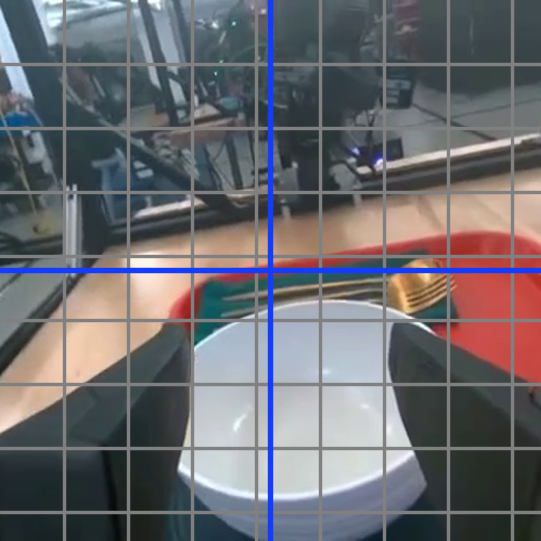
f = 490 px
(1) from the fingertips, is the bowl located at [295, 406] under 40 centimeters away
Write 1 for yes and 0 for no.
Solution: 1
